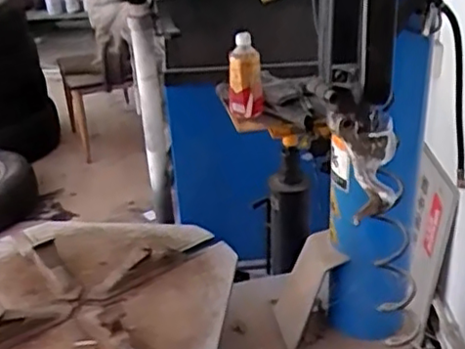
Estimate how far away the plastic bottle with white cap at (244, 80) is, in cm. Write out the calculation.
Opposite edges: (246, 31), (246, 118)
Physical size ~ 19.0 cm
Size in pixels = 118 - 31 = 87 px
Focal length ~ 650 px
Distance from the camera = focal length * physical size / size in pixels = 650 * 19.0 / 87 = 142.0 cm
